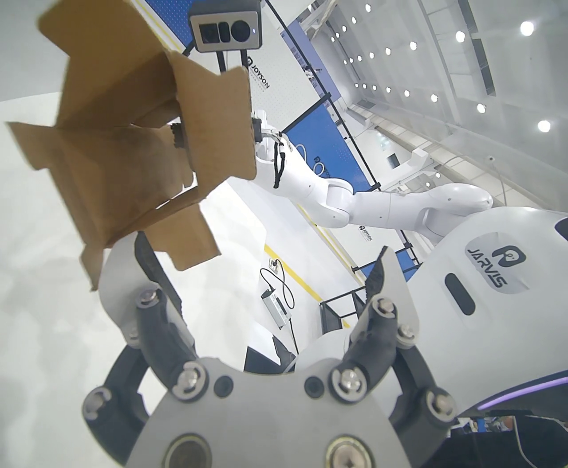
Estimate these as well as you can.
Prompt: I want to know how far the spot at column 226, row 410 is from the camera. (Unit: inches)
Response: 2.0 inches

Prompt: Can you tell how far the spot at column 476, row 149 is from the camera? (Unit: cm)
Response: 391.0 centimetres

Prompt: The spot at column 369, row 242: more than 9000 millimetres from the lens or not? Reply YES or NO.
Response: NO

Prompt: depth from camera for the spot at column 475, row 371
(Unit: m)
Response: 0.252 metres

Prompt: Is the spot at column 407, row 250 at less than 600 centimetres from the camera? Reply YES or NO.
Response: YES

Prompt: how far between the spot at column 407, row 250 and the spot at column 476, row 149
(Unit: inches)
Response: 101.9 inches

